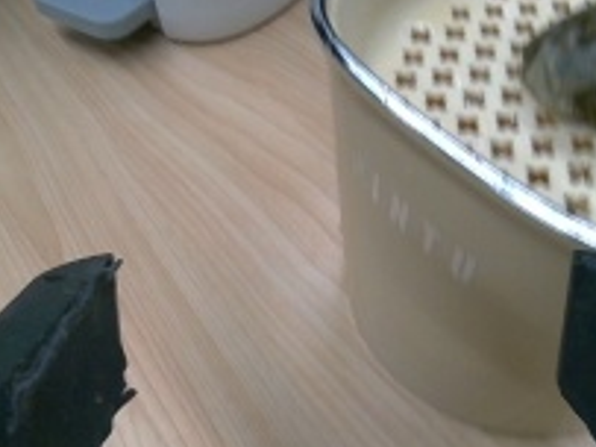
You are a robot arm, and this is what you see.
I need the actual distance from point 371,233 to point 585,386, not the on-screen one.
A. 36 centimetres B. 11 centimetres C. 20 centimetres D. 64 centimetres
B. 11 centimetres
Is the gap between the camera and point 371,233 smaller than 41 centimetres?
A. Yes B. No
A. Yes
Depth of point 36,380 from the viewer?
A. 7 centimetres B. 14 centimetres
A. 7 centimetres
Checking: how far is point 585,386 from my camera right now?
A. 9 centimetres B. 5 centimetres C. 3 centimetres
A. 9 centimetres
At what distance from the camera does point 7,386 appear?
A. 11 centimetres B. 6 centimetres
B. 6 centimetres
